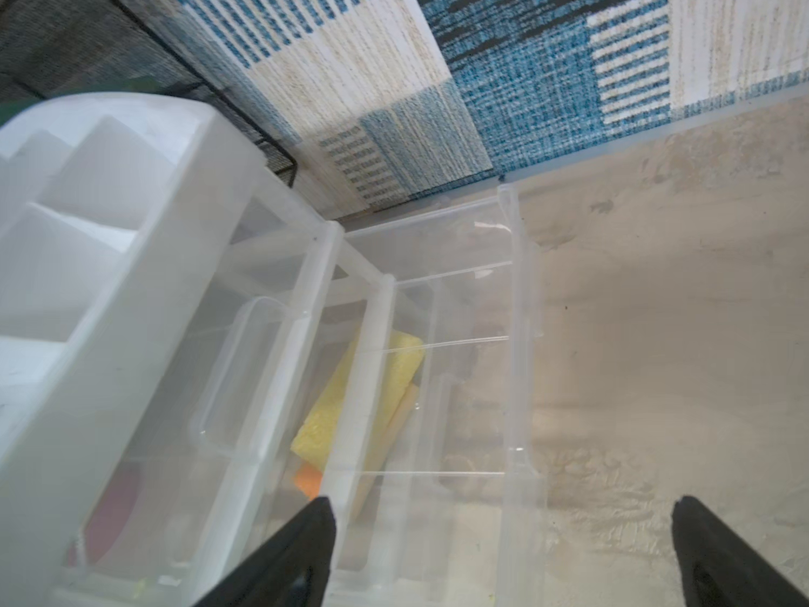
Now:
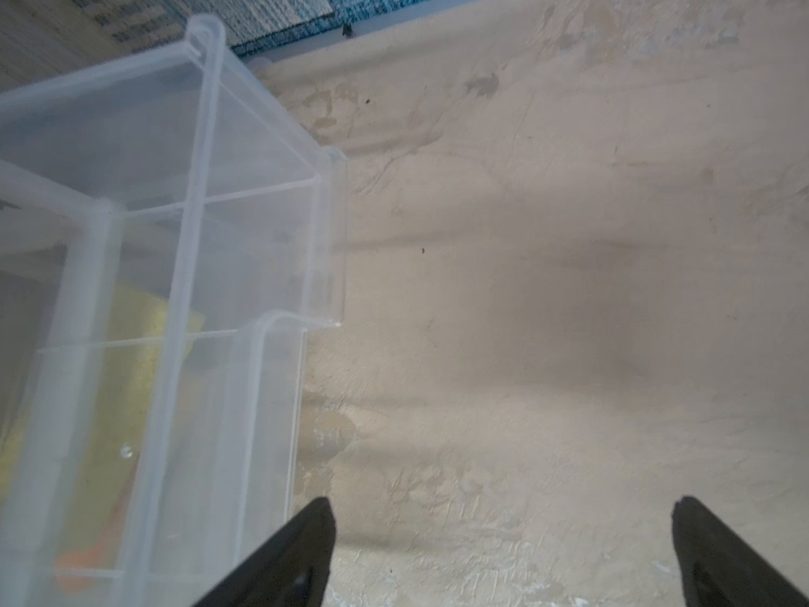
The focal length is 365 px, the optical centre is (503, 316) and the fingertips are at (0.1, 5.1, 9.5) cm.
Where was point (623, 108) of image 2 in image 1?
[703, 216]
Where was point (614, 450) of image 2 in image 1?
[719, 435]
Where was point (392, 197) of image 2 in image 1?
[542, 275]
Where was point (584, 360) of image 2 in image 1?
[688, 374]
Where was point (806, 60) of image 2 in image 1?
out of view
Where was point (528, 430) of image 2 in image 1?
[652, 423]
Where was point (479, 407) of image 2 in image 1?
[614, 408]
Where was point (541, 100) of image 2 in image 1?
[644, 214]
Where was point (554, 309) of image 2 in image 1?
[663, 342]
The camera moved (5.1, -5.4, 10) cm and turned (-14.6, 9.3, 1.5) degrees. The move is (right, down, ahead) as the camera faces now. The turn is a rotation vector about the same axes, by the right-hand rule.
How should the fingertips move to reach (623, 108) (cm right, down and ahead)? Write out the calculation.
Match in image 1: (703, 216)
Lens distortion: small
Without the rotation = (703, 216) rotated by (14.6, -9.3, -1.5) degrees = (644, 113)
Shift in x = 644 - 623 = 21 px
Pixels from centre = 644 - 503 = 141 px
Depth = (focal length * move right - pixels from centre * move ahead) / shift = (365 * 5.1 - 141 * 10) / 21 = (1861.5 - 1410) / 21 = 451.5 / 21 = 21.5 cm
Right of the camera ≈ 7.0 cm
Down from the camera ≈ -11.5 cm
Offset = (right, down, depth) - fingertips = (7.0, -11.5, 21.5) - (0.1, 5.1, 9.5) = (6.9, -16.6, 12.0) cm
If I closed now, would that point be between the fingertips? no
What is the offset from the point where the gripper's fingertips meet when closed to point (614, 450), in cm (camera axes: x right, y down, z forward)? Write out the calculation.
Match in image 1: (719, 435)
Lens distortion: small
Without the rotation = (719, 435) rotated by (14.6, -9.3, -1.5) degrees = (639, 329)
Shift in y = 329 - 450 = -121 px
Pixels from centre = 329 - 316 = 13 px
Depth = (focal length * move down - pixels from centre * move ahead) / shift = (365 * (-5.4) - 13 * 10) / (-121) = (-1971 - 130) / (-121) = -2101 / (-121) = 17.4 cm
Right of the camera ≈ 5.3 cm
Down from the camera ≈ 6.0 cm
Offset = (right, down, depth) - fingertips = (5.3, 6.0, 17.4) - (0.1, 5.1, 9.5) = (5.2, 0.9, 7.9) cm
If I closed now, would that point be between the fingertips? no
